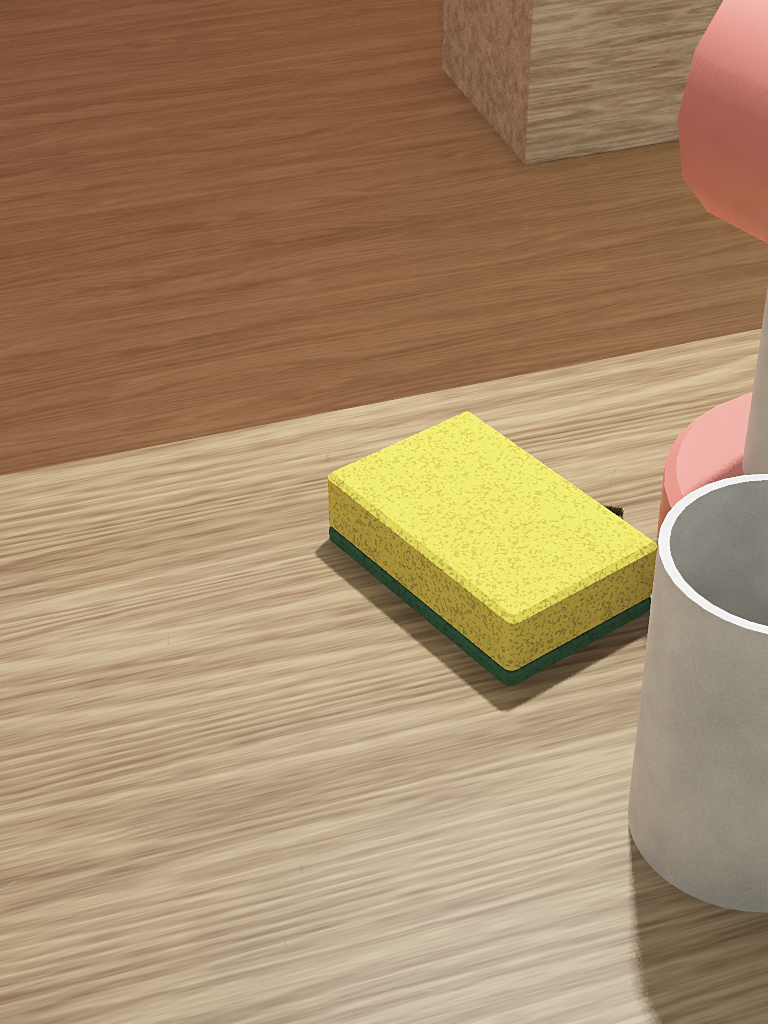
From where the picture was taken, the sponge at <491, 546> is about 25.1 inches away.
Point <441, 539> lies at a distance from the sponge at <491, 546> of about 0.7 inches.
The Euclidean distance from point <380, 463> to point <514, 54> measures 79.3 inches.
Point <289, 716> has a depth from the camera of 24.2 inches.
The photo places point <380, 463> at a depth of 26.6 inches.
When point <66, 121> and point <470, 604> are compared by distance to the camera, the closer is point <470, 604>.
Comparing how far point <514, 54> and point <441, 539> are from the camera, the farther is point <514, 54>.
